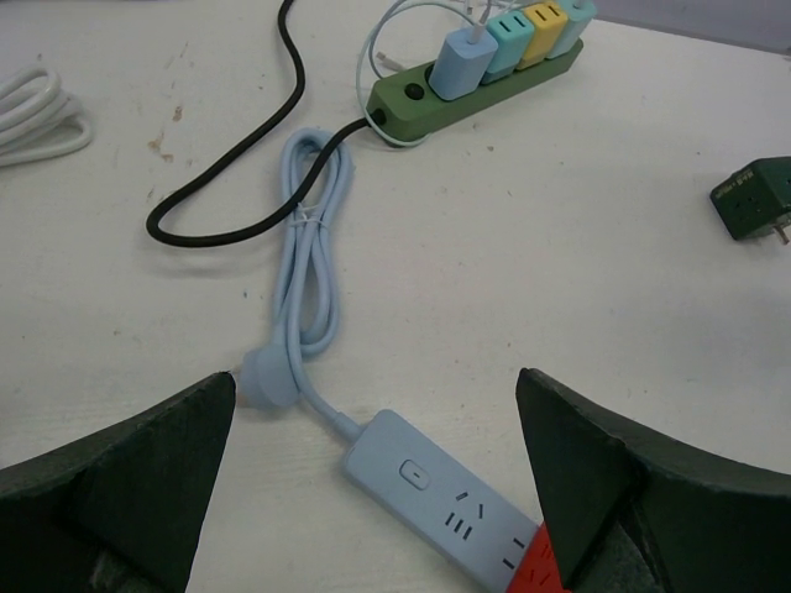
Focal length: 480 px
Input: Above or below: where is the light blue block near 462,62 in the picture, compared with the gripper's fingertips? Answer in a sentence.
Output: In the picture, the light blue block near 462,62 is above the gripper's fingertips.
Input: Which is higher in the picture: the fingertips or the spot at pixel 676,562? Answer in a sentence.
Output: In the picture, the fingertips appear higher than the spot at pixel 676,562.
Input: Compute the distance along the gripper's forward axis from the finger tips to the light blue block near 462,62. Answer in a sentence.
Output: Projected onto the approach axis, the distance from the fingertips to the light blue block near 462,62 comes to 28.9 centimeters.
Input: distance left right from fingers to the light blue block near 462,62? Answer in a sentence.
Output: The TCP must translate sideways to align with the light blue block near 462,62, by 5.4 centimeters right.
